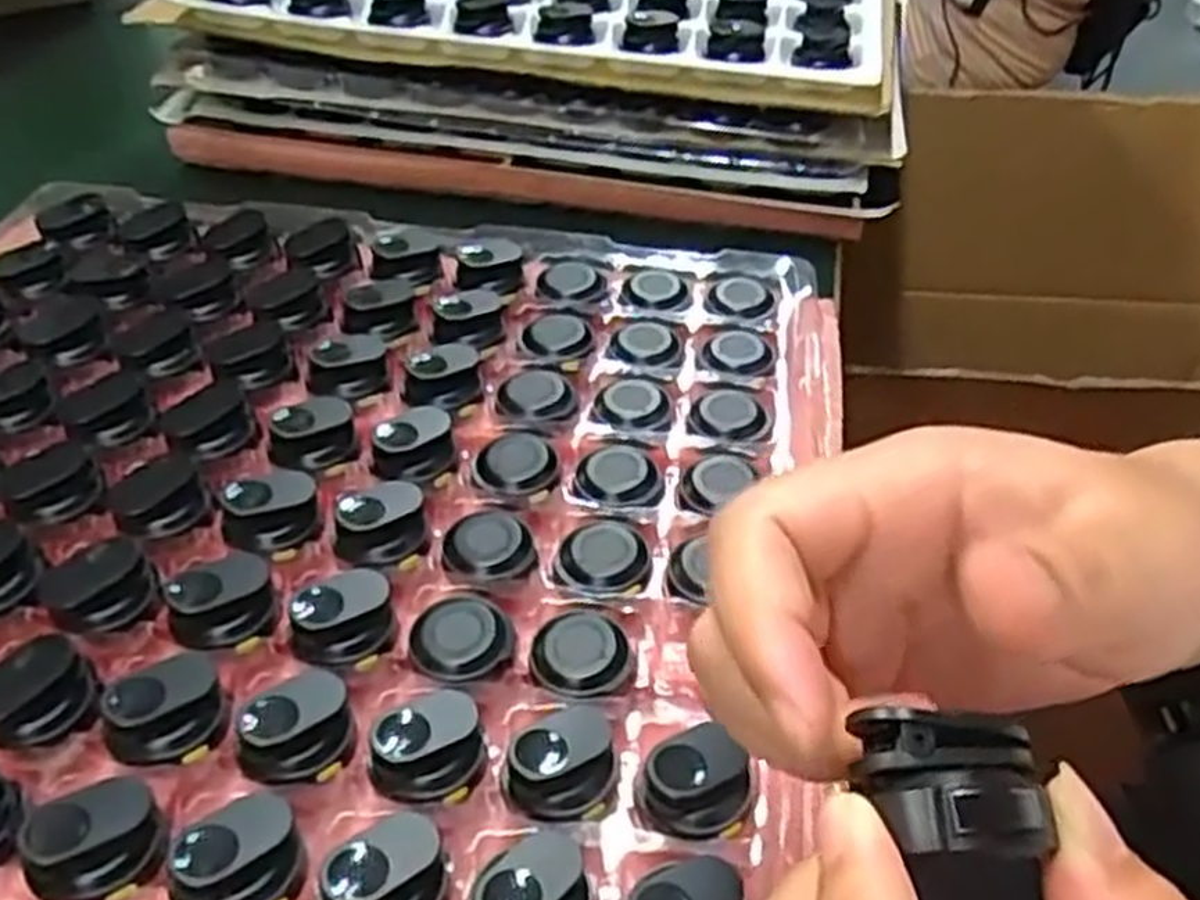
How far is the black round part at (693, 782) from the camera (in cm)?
27.3
